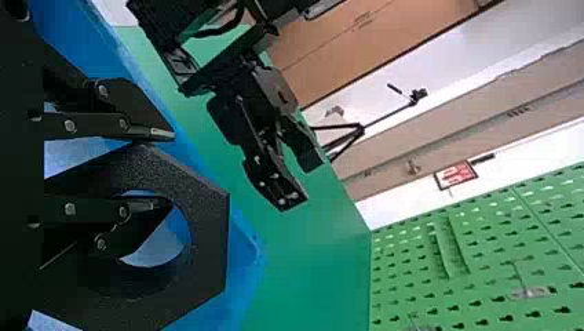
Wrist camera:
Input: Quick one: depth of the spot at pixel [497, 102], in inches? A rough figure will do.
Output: 70 in.
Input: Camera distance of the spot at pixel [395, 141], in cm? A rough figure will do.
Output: 207 cm.
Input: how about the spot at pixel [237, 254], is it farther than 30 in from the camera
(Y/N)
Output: N.
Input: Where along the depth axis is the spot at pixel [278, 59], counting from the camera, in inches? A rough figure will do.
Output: 119 in.
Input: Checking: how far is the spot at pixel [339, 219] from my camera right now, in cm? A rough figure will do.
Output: 94 cm.
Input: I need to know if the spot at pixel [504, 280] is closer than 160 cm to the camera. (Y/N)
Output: Y.
